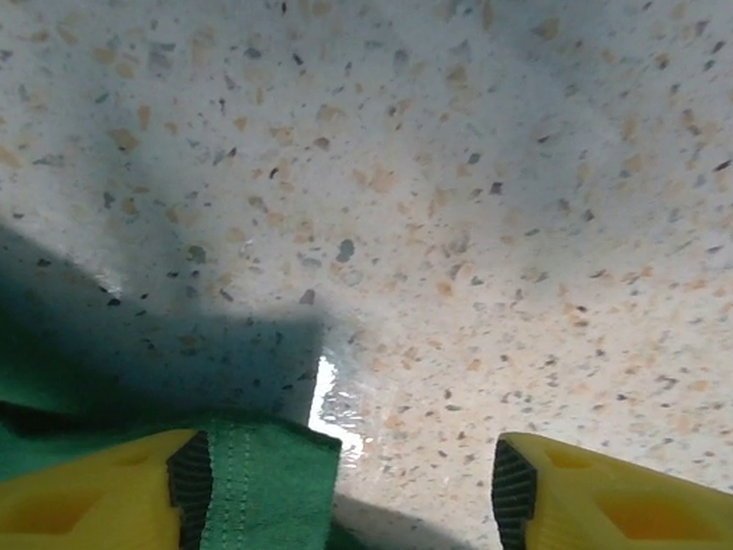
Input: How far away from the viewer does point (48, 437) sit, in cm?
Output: Roughly 9.7 centimetres
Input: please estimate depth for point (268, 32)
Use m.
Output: Roughly 0.081 metres
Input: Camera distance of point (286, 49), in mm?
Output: Roughly 82 millimetres
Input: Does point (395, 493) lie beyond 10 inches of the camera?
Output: No
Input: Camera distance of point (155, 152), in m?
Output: Roughly 0.086 metres
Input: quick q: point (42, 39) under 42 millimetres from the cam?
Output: No
